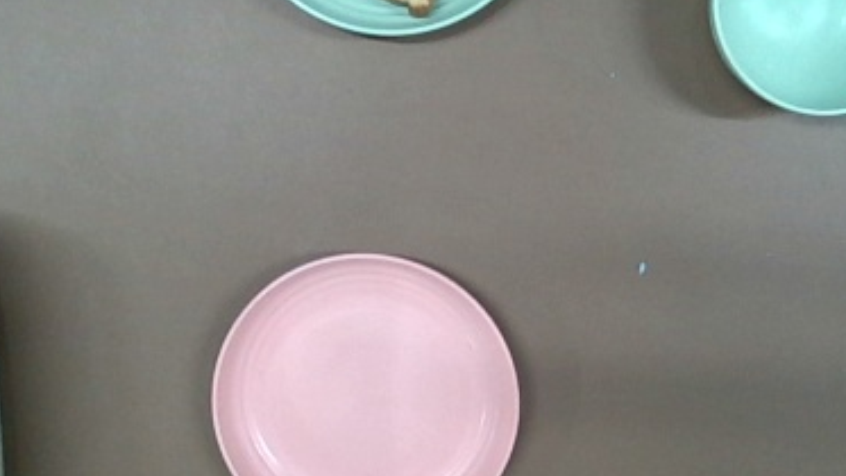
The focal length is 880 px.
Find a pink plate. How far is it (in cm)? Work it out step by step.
Pixel: (366, 400)
Opposite edges: (212, 403), (520, 403)
Apparent size = 520 - 212 = 308 px
True size ≈ 20.2 cm
Distance = focal length · true size / apparent size = 880 · 20.2 / 308 = 57.7 cm
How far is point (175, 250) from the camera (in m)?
0.575
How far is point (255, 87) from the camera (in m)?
0.559
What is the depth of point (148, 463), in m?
0.597
